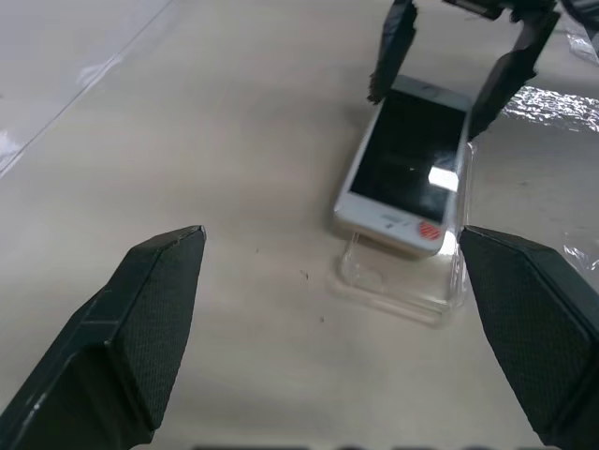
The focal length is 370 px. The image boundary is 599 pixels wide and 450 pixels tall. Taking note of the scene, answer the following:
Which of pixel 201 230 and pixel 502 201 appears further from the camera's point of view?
pixel 502 201

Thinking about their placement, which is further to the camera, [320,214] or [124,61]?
[124,61]

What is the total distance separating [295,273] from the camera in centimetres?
16.5

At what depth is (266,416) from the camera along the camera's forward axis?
12.6cm

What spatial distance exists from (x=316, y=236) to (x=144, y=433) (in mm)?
120

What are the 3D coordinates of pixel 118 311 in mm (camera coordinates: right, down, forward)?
(-30, 14, 61)

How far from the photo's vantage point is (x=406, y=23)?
0.203 metres

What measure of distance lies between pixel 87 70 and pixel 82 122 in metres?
0.051

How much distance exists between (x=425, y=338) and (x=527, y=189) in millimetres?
118

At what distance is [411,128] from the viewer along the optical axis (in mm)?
212

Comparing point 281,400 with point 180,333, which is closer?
point 180,333

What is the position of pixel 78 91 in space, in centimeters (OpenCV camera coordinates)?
(-13.7, -8.4, 22.6)

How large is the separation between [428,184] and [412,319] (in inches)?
2.88

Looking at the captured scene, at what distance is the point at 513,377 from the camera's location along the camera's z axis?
76 millimetres

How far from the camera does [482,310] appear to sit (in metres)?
0.090

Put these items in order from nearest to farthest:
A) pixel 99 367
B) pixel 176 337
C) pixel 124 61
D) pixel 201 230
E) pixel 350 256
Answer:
1. pixel 99 367
2. pixel 176 337
3. pixel 201 230
4. pixel 350 256
5. pixel 124 61

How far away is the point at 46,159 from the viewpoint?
19.3 centimetres

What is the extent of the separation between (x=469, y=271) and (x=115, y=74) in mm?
244

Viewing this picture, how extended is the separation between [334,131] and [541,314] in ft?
0.555

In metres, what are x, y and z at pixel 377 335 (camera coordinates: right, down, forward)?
(0.032, 0.045, 0.152)

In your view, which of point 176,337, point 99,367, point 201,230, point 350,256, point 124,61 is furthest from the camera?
point 124,61

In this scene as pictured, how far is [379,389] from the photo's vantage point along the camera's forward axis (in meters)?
0.138

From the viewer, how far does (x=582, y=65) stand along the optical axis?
298 mm
